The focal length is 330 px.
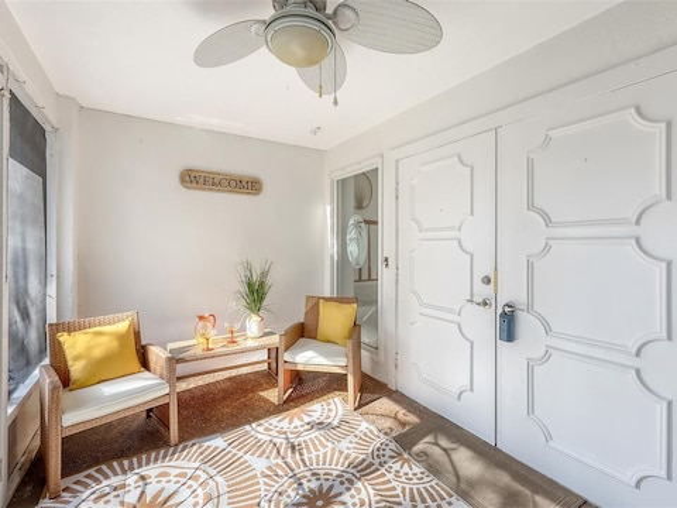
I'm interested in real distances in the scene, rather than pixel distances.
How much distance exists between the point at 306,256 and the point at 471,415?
2.26 meters

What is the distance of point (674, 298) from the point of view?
56.2 inches

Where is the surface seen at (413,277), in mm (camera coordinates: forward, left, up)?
(2742, -622, -192)

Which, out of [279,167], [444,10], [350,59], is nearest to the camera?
[444,10]

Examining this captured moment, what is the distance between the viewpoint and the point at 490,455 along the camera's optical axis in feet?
6.73

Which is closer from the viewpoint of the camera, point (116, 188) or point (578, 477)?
point (578, 477)

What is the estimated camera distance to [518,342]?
200 centimetres

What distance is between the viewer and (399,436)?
225 centimetres

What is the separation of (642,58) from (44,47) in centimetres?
310

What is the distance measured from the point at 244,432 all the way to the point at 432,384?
4.65 ft

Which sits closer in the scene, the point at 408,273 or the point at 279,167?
the point at 408,273

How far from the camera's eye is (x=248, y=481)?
5.97ft

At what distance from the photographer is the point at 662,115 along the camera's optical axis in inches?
57.0

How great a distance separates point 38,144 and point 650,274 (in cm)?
369

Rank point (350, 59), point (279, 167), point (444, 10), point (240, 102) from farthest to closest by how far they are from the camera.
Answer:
1. point (279, 167)
2. point (240, 102)
3. point (350, 59)
4. point (444, 10)

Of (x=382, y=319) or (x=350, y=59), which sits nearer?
(x=350, y=59)

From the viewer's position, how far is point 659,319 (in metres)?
1.47

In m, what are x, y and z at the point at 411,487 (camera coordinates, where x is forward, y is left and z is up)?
(1.77, -0.39, -1.24)

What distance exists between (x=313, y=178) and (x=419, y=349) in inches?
87.0

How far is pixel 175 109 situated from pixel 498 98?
2467 mm

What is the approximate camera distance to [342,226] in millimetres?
3762

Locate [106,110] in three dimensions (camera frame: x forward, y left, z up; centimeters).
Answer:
(280, 195, 120)

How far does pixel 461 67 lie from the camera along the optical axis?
6.93 ft
